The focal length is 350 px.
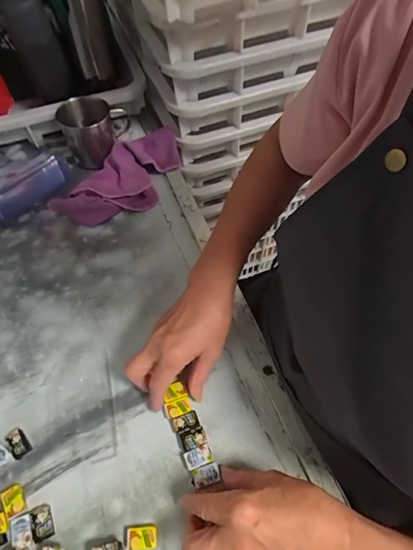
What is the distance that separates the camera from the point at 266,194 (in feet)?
1.262

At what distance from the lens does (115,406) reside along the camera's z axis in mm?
386

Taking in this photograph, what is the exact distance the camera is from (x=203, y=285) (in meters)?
0.353

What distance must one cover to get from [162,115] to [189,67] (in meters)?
0.172

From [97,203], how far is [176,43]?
244 mm

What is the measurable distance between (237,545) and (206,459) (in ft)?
0.300

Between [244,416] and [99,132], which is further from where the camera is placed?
[99,132]

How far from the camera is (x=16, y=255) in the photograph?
50.3 centimetres

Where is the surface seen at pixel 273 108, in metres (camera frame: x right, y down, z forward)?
(0.120, -0.297, 0.629)

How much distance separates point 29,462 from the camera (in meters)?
0.360

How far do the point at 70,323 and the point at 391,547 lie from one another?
382 mm

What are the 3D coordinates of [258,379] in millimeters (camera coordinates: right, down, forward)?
(59, 119, 403)

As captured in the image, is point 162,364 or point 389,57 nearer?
point 389,57

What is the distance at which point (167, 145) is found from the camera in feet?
1.912

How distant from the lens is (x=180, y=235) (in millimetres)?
514

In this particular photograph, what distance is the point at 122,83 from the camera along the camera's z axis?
0.641 metres

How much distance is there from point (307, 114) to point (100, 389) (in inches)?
13.90

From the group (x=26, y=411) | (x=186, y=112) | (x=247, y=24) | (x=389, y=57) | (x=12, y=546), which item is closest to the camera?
(x=389, y=57)

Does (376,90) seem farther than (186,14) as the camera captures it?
No

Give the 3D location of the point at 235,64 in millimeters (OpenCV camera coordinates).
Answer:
(42, -302, 506)

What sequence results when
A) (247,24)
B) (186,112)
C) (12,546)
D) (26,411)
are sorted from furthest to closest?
(186,112)
(247,24)
(26,411)
(12,546)

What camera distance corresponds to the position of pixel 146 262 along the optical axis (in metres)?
0.489

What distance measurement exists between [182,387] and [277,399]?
104 millimetres
